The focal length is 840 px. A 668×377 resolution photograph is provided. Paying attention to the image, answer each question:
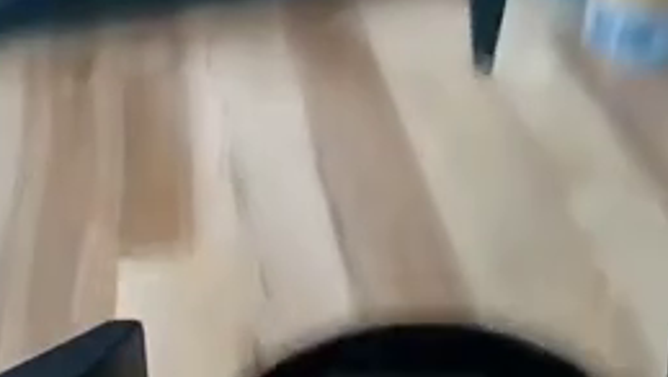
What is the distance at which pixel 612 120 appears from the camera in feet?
1.25

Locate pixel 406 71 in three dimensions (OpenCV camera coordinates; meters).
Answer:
(0.037, -0.060, 0.429)

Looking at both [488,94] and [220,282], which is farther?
[488,94]

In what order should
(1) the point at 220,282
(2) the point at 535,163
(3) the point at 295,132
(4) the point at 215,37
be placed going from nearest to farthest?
(1) the point at 220,282
(2) the point at 535,163
(3) the point at 295,132
(4) the point at 215,37

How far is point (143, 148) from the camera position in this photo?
400 millimetres

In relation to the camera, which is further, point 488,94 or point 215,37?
point 215,37

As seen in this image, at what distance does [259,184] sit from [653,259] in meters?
0.17

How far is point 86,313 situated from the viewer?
0.32 metres

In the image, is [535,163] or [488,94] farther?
[488,94]

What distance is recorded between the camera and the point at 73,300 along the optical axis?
32.9 centimetres

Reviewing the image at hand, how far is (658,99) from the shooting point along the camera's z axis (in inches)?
15.33

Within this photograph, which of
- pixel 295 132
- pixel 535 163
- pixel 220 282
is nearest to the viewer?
pixel 220 282

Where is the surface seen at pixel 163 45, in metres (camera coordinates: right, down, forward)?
(-0.096, -0.080, 0.475)

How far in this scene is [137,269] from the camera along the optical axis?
0.34 meters

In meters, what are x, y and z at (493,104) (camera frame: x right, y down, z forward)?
(0.076, -0.040, 0.400)

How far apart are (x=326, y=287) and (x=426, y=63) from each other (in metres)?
0.16

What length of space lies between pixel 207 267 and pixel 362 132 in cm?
10.3

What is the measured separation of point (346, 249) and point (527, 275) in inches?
2.81

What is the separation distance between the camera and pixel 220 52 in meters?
0.46

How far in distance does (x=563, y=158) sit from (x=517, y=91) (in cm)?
5.5

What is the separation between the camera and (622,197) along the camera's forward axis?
0.34m

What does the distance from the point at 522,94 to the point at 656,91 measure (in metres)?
0.06

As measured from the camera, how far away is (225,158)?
389 mm
